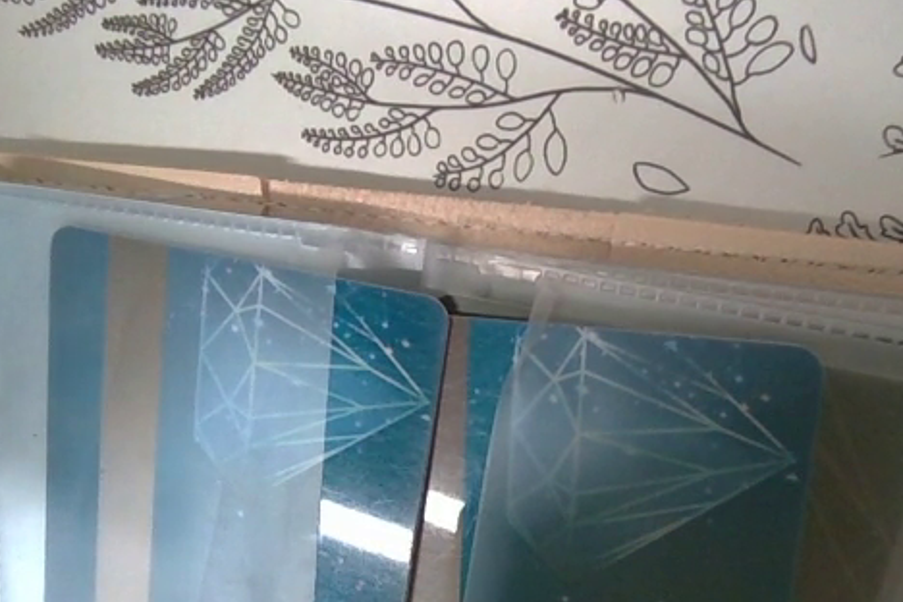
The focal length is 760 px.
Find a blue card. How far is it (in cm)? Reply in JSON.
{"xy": [639, 460], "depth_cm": 8.4}
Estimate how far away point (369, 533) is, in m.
0.093
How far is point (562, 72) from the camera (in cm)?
8.6
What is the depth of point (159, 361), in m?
0.096
